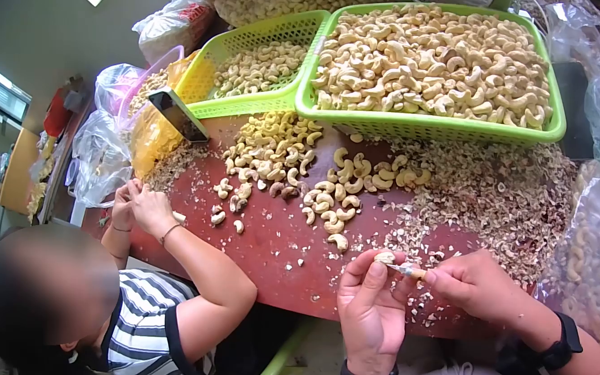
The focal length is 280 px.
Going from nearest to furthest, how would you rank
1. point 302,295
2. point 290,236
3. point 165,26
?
point 302,295 → point 290,236 → point 165,26

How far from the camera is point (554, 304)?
198 millimetres

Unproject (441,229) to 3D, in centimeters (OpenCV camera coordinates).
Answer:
(17.5, 4.9, 30.9)

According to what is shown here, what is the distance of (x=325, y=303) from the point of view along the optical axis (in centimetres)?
33.6

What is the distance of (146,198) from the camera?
0.380 metres

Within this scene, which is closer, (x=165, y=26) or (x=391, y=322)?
(x=391, y=322)

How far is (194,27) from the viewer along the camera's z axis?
726 mm

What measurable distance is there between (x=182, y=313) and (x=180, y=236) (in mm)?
103

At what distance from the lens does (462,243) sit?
0.293 meters

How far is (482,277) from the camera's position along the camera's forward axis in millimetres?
199

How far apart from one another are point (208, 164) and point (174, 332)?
1.064 feet

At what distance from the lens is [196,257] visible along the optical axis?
34.3cm

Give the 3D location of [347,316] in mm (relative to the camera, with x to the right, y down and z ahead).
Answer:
(44, 126, 246)

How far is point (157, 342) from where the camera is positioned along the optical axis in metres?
0.283

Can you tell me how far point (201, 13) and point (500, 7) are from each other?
80.0 centimetres

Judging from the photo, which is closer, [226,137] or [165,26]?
[226,137]

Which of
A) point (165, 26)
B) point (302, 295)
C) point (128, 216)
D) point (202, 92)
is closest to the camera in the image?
point (302, 295)

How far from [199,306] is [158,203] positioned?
0.163 m

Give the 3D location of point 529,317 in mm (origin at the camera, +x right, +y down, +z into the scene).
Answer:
(210, 116, 169)

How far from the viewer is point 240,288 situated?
349 mm

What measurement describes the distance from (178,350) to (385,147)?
0.400 meters

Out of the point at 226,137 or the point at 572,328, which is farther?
the point at 226,137

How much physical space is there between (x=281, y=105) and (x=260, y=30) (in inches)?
9.77
